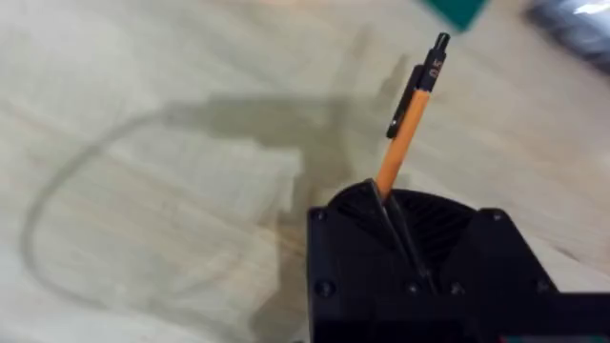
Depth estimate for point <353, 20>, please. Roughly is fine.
approx. 0.25 m
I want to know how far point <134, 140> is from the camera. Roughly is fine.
approx. 0.24 m
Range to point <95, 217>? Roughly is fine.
approx. 0.24 m
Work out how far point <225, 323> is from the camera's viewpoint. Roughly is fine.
approx. 0.26 m
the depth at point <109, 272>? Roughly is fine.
approx. 0.25 m
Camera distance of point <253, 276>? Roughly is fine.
approx. 0.26 m
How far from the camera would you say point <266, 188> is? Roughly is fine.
approx. 0.26 m
